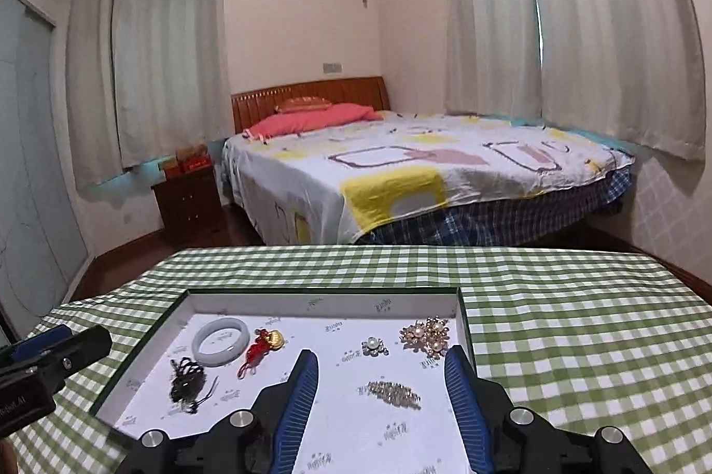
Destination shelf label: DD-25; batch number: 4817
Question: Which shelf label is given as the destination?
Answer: The destination shelf label is DD-25.

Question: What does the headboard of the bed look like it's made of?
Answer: The headboard looks like it's made of reddish-brown wood.

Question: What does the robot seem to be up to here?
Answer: It seems to be getting ready to pick up one of the small items in the open box.

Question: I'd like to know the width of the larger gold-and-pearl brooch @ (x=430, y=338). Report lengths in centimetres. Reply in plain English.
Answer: A gripper closing on the larger gold-and-pearl brooch @ (x=430, y=338) needs an opening of about 4.3 centimetres.

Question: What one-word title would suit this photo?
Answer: Trinkets

